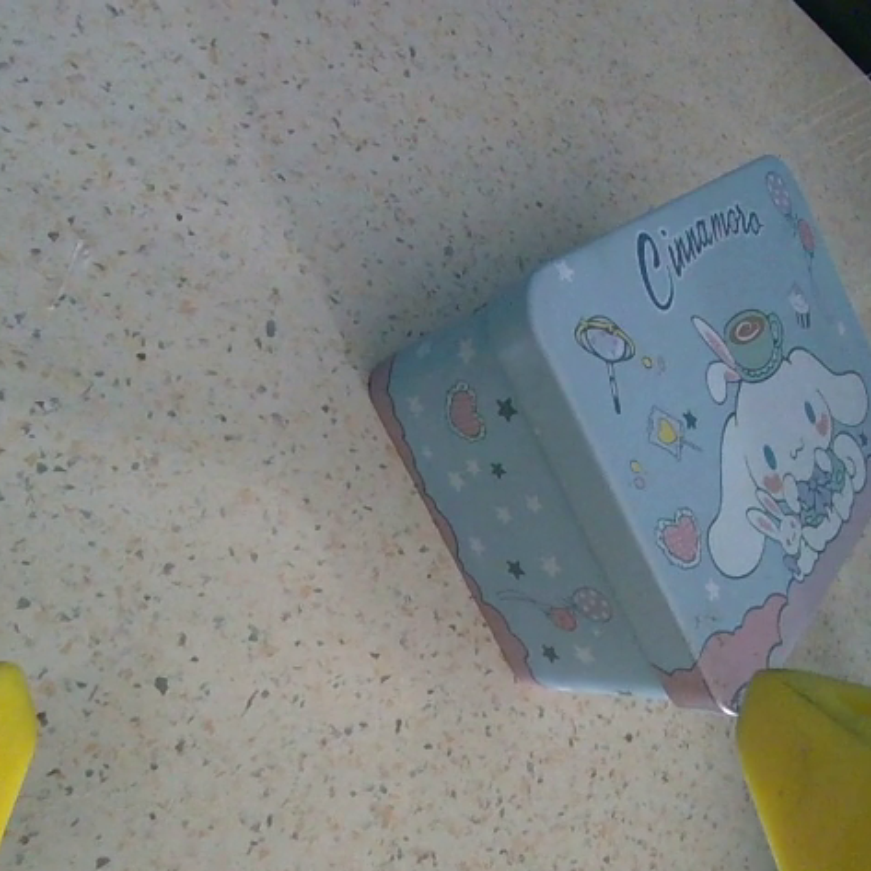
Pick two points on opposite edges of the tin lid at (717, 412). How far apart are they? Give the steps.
Real size: about 12.7 cm
Opposite edges: (626, 226), (814, 608)
Apparent size = sqrt((814 - 626)^2 + (608 - 226)^2) = 426 px
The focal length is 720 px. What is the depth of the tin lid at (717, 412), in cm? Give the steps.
Distance = focal length * real size / apparent size = 720 * 12.7 / 426 = 21.5 cm
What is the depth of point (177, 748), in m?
0.178
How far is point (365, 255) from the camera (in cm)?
24.6
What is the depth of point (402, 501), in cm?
23.2
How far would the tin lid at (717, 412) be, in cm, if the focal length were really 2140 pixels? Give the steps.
Distance = focal length * real size / apparent size = 2140 * 12.7 / 426 = 63.8 cm
